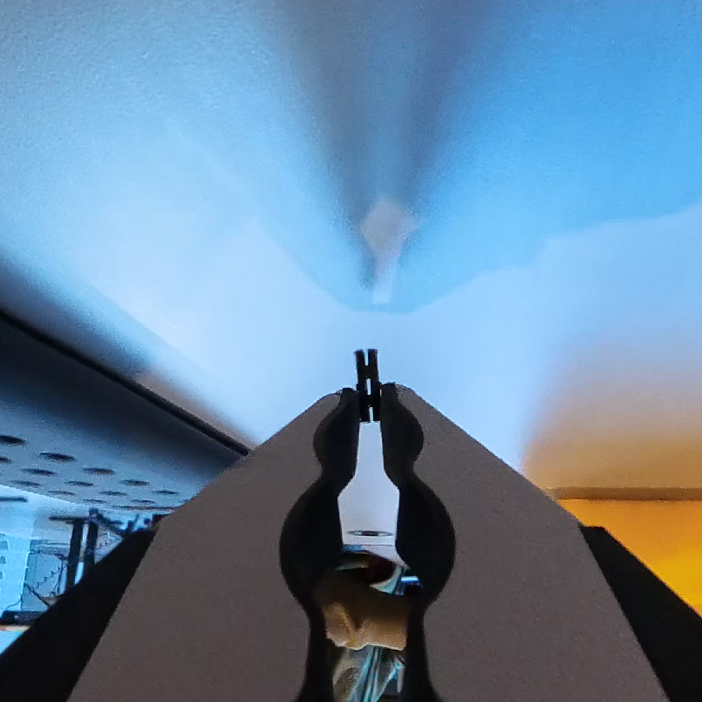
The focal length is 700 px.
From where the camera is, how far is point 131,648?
75mm

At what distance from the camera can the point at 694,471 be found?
0.934 feet

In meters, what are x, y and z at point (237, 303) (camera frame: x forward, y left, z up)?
(0.158, 0.025, 0.009)

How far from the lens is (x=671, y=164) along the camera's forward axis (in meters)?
0.107

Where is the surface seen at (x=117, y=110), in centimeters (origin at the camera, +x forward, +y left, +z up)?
(10.4, 3.2, 3.2)

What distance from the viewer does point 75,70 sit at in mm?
97

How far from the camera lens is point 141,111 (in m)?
0.104

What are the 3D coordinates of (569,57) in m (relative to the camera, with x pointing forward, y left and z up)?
(0.090, -0.026, 0.034)

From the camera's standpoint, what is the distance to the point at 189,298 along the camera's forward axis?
15.8 cm

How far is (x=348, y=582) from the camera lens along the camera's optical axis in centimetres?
99.9

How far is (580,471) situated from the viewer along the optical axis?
11.63 inches

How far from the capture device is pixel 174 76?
9.7cm
